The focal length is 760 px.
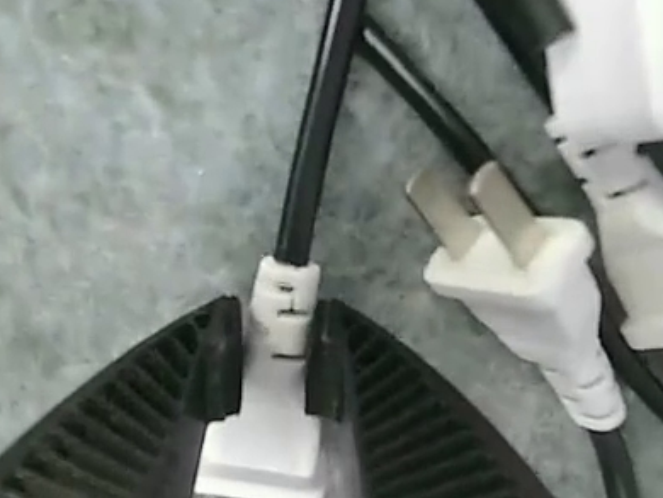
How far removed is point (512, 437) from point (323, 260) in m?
0.046

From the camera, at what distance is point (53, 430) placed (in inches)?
3.69

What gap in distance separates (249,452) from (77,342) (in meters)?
0.035

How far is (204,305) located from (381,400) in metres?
0.033

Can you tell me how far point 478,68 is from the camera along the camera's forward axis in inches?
4.65

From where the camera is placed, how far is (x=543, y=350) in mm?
120

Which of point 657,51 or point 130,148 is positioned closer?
point 657,51

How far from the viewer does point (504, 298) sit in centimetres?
11.1

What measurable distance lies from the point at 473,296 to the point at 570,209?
0.92 inches

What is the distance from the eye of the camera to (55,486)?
87 millimetres

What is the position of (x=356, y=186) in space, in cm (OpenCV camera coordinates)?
(0.4, -1.0, 12.3)

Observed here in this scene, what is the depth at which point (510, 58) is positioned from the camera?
11.8 centimetres

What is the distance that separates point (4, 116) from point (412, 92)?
64 mm

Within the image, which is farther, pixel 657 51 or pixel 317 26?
pixel 317 26

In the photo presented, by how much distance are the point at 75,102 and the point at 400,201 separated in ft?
0.178

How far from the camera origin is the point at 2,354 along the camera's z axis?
0.432ft

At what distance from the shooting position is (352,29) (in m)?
0.109

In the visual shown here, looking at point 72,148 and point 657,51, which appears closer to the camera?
point 657,51

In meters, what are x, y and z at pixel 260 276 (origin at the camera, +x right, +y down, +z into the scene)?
(-0.011, 0.004, 0.122)

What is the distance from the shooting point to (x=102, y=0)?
0.376 feet

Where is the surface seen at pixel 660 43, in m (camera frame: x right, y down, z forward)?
(0.038, -0.024, 0.089)
